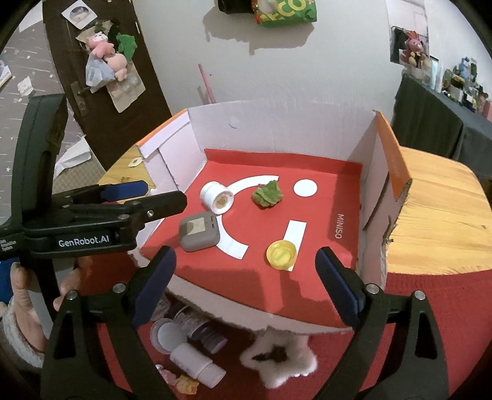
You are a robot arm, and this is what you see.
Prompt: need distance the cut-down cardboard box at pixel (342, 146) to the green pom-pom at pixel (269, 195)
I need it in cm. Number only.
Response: 11.7

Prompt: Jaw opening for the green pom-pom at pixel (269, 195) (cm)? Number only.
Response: 3.6

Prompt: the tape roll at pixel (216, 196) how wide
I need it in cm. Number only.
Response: 4.5

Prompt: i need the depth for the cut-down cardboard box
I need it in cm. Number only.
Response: 21.8

